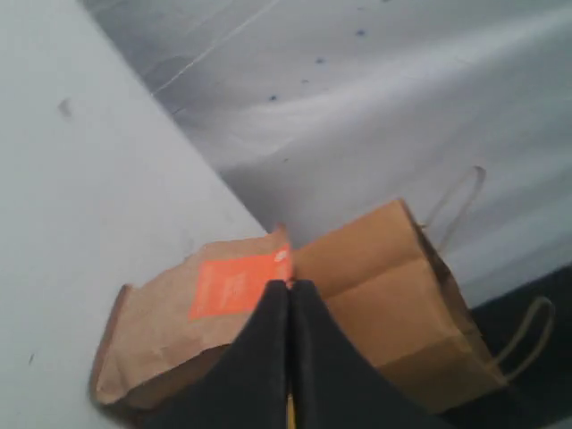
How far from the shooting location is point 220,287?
0.37 m

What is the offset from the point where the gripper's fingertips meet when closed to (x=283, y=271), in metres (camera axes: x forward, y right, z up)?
(0.252, -0.003, -0.033)

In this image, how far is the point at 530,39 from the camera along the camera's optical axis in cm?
75.0

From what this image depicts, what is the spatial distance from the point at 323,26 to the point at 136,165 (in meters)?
0.39

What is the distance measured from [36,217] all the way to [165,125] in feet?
1.18

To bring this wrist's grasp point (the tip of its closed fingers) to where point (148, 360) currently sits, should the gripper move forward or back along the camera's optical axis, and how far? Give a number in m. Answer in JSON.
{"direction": "forward", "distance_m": 0.227}

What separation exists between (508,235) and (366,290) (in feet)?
2.25

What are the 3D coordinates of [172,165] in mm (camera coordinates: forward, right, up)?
(675, -173, 45)

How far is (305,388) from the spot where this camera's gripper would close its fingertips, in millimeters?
48

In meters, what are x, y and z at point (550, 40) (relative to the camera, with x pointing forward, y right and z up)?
(0.747, 0.448, 0.260)

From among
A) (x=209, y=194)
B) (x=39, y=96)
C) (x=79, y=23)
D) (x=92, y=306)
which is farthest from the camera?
(x=209, y=194)

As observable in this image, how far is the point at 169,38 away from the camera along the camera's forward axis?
75.7 centimetres

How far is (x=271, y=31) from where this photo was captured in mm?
743

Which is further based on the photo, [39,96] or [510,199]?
[510,199]

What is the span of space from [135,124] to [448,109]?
54.4 cm

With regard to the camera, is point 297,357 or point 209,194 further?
point 209,194

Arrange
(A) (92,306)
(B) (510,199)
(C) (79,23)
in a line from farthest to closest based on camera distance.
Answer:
(B) (510,199) > (C) (79,23) > (A) (92,306)

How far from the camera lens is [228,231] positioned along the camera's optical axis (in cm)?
73.8

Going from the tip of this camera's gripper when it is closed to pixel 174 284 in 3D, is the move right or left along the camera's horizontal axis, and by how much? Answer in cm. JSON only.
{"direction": "left", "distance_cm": 10.0}

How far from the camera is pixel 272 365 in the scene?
0.08 metres

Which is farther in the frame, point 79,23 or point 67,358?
point 79,23

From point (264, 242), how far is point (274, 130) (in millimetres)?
418

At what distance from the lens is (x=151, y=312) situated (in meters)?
0.38

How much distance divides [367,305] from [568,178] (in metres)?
0.71

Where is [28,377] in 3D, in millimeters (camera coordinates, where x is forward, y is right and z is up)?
(318, -184, -131)

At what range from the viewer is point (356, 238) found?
0.44 meters

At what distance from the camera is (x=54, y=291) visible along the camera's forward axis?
0.37 meters
